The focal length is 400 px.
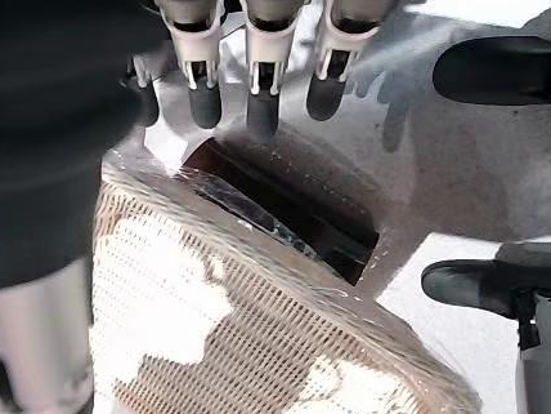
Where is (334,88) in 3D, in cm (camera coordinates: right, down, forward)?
(2.2, -4.6, 16.8)

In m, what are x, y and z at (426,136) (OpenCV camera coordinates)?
(0.198, -0.094, 0.592)

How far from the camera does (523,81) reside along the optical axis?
0.499 m

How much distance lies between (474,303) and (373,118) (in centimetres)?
28.9

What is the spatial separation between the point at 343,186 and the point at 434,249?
15.8cm

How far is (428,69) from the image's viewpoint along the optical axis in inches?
22.36

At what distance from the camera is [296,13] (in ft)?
0.451

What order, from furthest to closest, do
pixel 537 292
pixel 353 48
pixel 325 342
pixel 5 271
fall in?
pixel 537 292 → pixel 325 342 → pixel 353 48 → pixel 5 271

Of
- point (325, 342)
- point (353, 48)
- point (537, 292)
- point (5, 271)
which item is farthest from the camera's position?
point (537, 292)

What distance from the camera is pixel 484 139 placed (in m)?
0.576

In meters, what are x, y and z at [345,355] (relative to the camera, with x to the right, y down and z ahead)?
(0.059, 0.129, 0.362)

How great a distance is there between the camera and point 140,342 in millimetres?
404

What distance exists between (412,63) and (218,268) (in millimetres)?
386

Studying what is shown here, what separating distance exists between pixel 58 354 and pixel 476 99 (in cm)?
57.0

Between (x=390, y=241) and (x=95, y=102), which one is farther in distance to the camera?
(x=390, y=241)

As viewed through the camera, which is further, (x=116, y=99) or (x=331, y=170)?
(x=331, y=170)

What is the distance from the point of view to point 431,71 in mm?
567

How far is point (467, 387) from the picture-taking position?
265 millimetres

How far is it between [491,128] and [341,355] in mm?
372

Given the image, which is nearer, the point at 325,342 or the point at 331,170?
the point at 325,342

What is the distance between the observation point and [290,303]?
1.183ft

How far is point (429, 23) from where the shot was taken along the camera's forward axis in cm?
55.5
